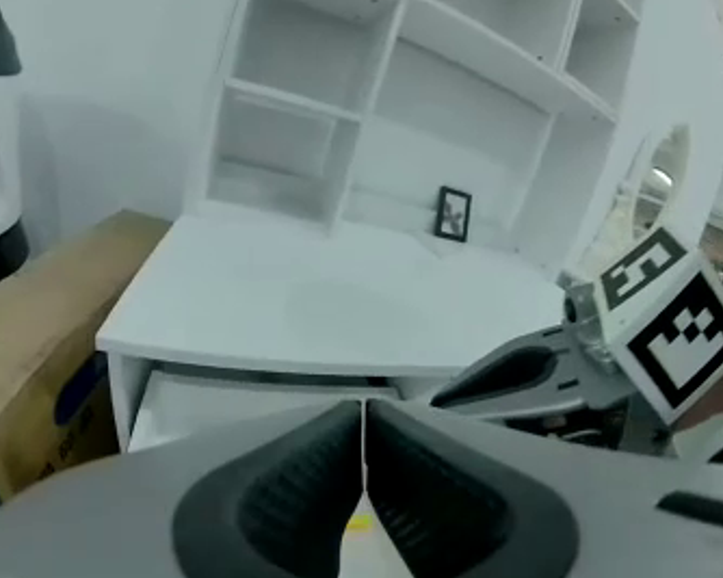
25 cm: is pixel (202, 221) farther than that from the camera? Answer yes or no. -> Yes.
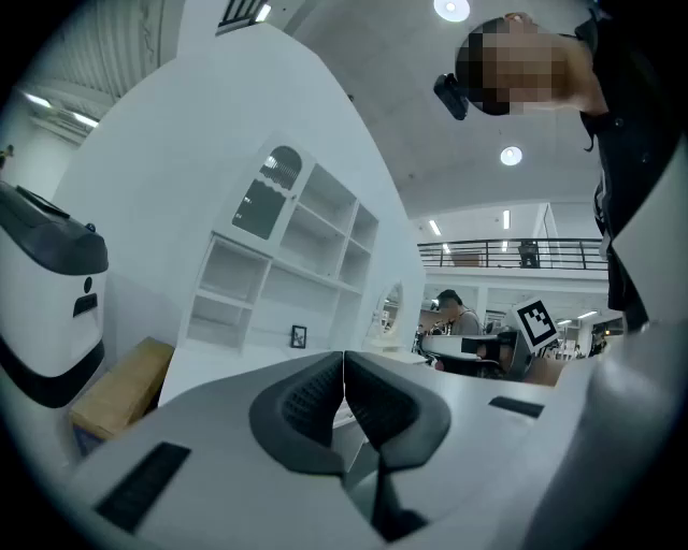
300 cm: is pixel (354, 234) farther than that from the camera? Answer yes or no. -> No.
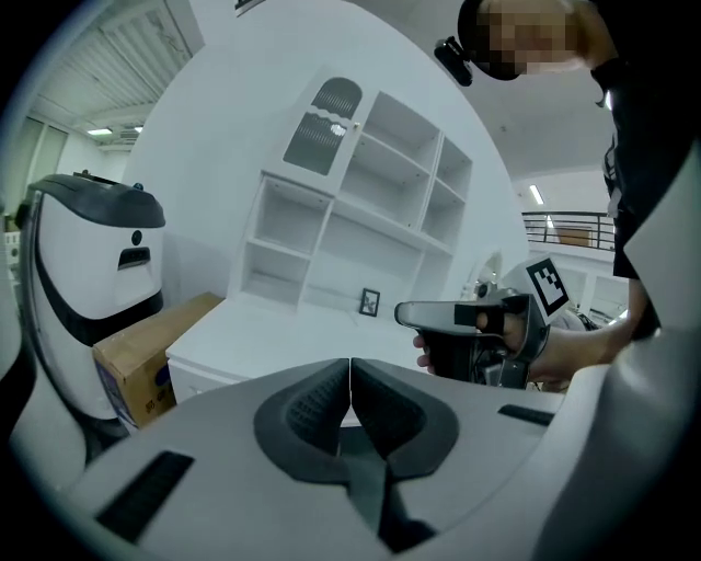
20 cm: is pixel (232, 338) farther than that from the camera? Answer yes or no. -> Yes.
